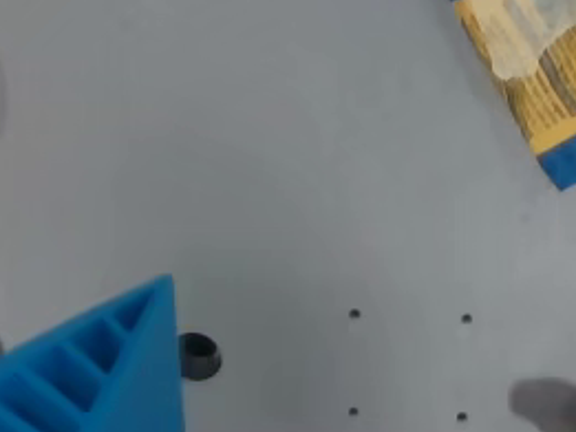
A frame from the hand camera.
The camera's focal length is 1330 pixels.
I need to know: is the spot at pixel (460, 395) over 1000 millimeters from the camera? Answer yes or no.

No.

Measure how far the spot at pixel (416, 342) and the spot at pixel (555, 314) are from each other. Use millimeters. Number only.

46

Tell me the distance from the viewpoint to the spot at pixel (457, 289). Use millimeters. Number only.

422

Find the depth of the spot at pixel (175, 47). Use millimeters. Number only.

402

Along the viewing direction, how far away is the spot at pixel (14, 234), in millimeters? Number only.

433

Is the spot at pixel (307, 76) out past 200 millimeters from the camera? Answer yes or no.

Yes.

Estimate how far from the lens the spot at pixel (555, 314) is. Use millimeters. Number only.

421

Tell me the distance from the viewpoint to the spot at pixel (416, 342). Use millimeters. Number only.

431

